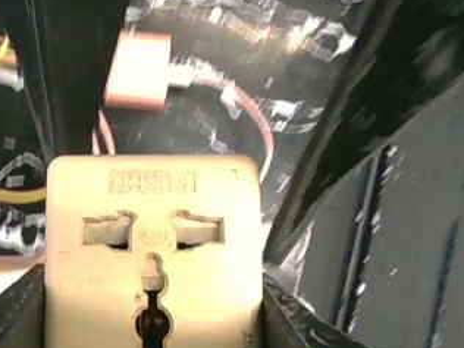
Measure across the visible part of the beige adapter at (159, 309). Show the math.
Physical size: about 4.5 cm
Opposite edges: (46, 309), (259, 309)
Size in the image = 259 - 46 = 213 px
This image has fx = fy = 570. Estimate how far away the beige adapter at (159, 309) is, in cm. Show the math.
Depth = focal length * physical size / size in the image = 570 * 4.5 / 213 = 12.0 cm
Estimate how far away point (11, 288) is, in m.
0.126
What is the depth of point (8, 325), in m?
0.102
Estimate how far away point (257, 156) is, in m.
0.393
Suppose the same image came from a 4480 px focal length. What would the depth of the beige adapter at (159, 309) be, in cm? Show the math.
Depth = focal length * physical size / size in the image = 4480 * 4.5 / 213 = 94.6 cm
